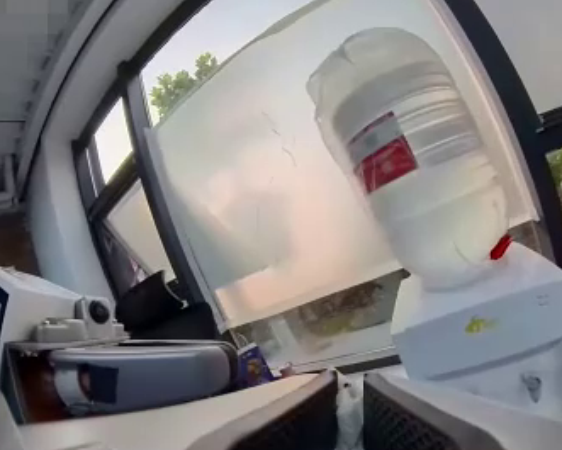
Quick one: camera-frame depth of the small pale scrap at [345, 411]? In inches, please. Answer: 3 in
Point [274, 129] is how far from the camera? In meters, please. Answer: 1.12 m
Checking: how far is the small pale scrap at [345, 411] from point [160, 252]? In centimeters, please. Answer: 182 cm
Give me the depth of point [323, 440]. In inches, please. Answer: 3 in
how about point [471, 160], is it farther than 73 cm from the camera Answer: No
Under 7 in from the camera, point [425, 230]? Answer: No
